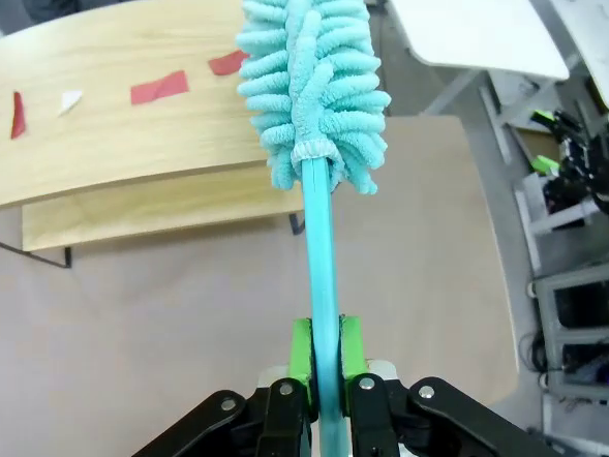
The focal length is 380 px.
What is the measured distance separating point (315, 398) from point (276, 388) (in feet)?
0.08

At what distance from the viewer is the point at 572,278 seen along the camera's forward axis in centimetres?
145.2

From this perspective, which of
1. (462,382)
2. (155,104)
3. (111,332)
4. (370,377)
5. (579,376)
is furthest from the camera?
(579,376)

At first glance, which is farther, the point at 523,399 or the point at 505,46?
the point at 523,399

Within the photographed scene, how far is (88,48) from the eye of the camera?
283 mm

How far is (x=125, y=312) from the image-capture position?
554mm

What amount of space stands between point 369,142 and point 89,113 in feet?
0.84

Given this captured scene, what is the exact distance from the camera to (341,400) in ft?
0.41

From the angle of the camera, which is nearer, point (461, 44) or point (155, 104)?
point (155, 104)

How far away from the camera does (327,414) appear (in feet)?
0.40

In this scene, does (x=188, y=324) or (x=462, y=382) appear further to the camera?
(x=462, y=382)

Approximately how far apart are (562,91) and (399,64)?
146.5 centimetres

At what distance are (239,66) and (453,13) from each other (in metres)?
0.85

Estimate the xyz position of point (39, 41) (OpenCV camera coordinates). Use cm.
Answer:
(-26.5, -18.8, 27.6)

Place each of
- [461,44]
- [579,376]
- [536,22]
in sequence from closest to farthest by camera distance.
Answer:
[461,44] < [536,22] < [579,376]

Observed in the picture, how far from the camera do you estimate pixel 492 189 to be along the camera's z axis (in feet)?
6.12

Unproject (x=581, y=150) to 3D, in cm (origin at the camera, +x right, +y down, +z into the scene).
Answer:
(44.2, -12.5, 47.6)

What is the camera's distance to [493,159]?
6.289ft

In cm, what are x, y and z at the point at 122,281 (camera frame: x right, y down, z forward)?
(-29.9, 8.7, 56.4)

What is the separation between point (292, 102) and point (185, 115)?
7.47 inches

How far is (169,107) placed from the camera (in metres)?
0.28

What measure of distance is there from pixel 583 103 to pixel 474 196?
2.58 meters

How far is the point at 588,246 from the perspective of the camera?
1.91 meters
